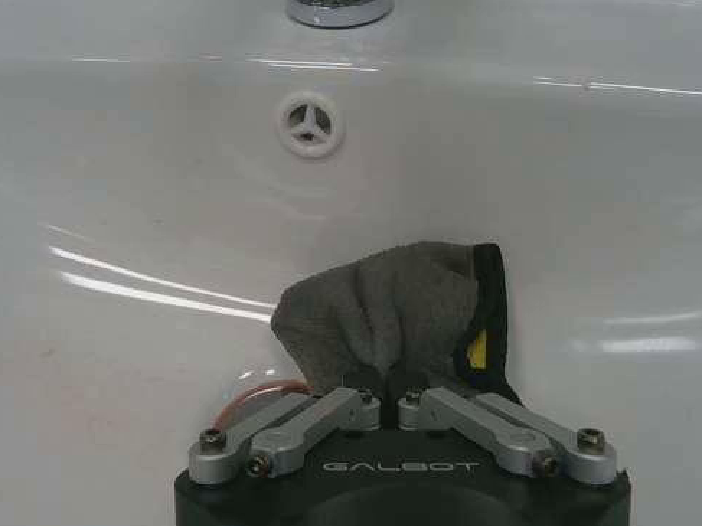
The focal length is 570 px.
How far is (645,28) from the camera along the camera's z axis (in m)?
0.226

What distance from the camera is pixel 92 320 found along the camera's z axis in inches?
11.39

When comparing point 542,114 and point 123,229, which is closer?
point 542,114

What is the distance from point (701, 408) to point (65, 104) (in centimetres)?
31.5

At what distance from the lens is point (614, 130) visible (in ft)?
0.688

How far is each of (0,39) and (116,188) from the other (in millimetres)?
79

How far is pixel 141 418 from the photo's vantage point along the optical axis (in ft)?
0.870

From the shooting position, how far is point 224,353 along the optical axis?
0.900 feet

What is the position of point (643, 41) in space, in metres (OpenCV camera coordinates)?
(0.117, -0.089, 0.220)

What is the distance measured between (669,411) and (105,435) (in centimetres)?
25.4

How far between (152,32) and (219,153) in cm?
6.3

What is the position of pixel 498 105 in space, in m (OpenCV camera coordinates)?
(0.057, -0.061, 0.215)

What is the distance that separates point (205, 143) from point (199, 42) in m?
0.043

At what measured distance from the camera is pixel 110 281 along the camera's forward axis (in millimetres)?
294

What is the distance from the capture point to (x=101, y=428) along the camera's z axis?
26.3 cm

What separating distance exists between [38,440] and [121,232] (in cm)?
10.5

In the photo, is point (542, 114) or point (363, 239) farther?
point (363, 239)

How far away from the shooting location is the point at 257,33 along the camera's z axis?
0.782 ft

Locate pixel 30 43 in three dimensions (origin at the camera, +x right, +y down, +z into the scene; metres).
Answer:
(-0.141, -0.096, 0.243)

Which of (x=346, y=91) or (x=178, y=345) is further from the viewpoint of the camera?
(x=178, y=345)

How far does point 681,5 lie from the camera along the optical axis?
0.777 ft
